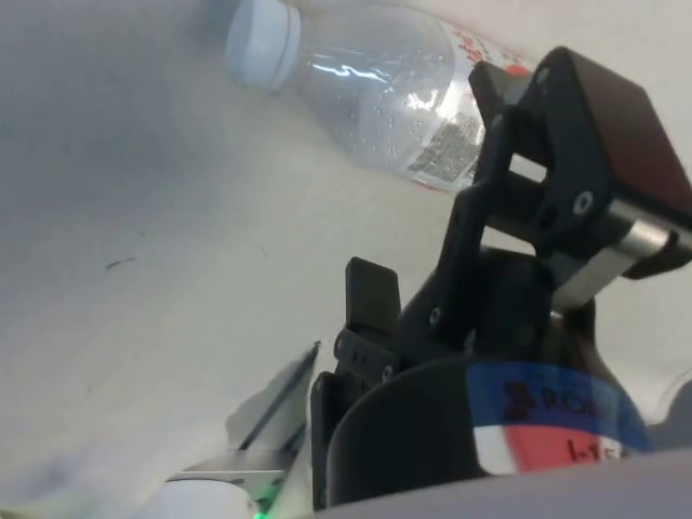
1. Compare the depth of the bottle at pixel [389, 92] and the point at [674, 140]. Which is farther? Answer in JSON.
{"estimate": "point at [674, 140]"}
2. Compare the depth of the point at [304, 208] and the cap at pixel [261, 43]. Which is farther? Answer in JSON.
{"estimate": "point at [304, 208]"}
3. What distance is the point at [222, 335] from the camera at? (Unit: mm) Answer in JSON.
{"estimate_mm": 433}
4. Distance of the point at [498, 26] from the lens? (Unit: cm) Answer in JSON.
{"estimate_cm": 30.1}
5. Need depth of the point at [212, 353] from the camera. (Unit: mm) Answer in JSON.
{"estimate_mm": 445}
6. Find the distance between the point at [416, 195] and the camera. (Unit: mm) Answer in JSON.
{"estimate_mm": 372}
